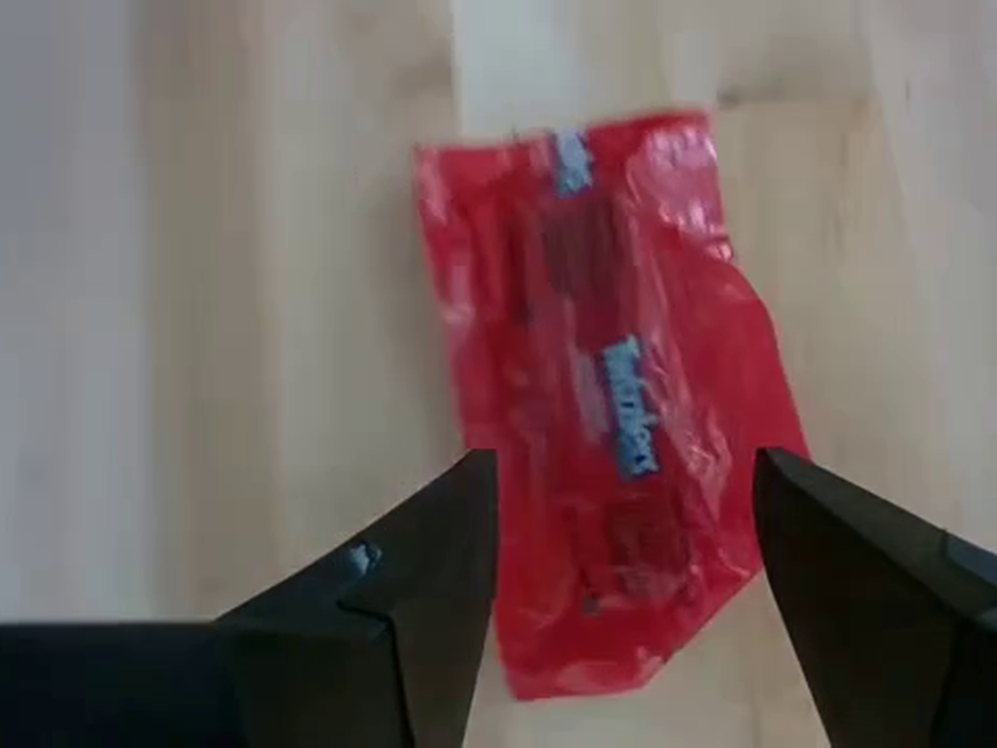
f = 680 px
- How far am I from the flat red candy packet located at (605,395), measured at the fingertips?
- About 1.0 inches.
